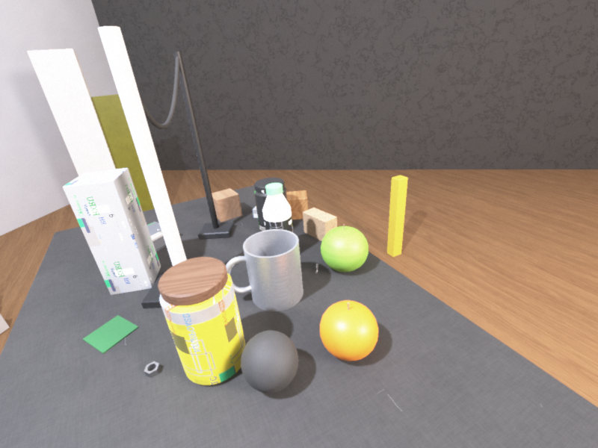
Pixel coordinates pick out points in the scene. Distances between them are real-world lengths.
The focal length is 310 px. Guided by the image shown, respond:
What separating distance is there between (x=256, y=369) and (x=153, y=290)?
0.289 m

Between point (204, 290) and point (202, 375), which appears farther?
point (202, 375)

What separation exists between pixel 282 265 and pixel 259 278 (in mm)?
42

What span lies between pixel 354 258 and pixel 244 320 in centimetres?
20.3

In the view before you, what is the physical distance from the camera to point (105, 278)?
53.4cm

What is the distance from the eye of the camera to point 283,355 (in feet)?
1.104

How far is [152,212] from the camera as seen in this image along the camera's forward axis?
881 mm

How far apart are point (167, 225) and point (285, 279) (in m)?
0.199

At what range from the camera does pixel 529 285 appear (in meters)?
1.662

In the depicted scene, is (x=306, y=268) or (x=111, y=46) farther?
(x=306, y=268)

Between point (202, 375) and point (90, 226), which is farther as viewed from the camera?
point (90, 226)

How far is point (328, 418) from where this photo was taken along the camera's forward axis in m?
0.329

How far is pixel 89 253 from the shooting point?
2.275 ft

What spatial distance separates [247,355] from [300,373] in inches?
3.18

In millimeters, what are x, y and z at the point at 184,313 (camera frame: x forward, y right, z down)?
(318, -118, 92)

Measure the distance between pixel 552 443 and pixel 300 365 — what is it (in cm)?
25.9

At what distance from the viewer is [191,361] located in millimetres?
353

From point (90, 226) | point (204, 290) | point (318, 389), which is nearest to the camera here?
point (204, 290)

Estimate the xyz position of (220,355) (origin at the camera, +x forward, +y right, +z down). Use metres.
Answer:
(0.355, -0.090, 0.151)

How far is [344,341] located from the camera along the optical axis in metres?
0.358

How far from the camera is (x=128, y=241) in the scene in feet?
1.682

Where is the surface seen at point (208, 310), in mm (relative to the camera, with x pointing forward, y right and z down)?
(325, -95, 91)

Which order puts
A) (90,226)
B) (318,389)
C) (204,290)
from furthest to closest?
(90,226)
(318,389)
(204,290)
